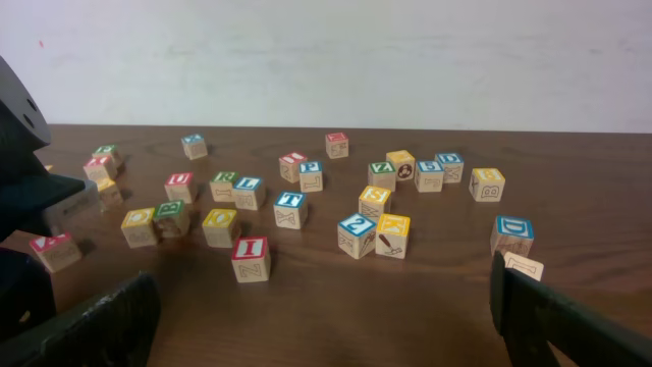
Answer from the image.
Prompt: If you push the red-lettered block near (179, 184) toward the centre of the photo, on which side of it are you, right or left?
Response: Left.

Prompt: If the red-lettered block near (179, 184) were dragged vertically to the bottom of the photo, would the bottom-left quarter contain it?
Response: Yes.

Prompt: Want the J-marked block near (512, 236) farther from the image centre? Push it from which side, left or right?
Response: Left.

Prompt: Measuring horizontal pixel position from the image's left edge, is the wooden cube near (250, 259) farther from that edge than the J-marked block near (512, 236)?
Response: No.

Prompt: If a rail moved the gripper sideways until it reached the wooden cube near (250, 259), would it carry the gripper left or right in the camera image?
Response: Left.

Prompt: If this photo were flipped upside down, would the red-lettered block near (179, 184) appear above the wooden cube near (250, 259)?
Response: No.

